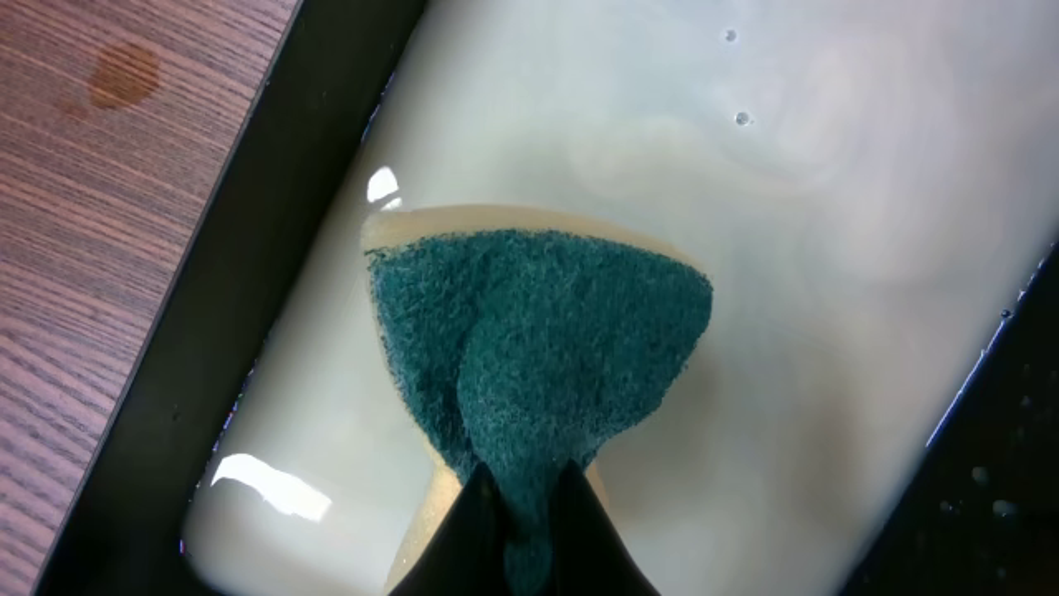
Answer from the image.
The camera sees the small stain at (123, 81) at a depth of 14.0 centimeters.
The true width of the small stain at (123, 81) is 1.8 centimeters.
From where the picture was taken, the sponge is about 9.1 centimeters away.
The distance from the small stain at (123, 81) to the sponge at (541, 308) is 13.4 centimeters.
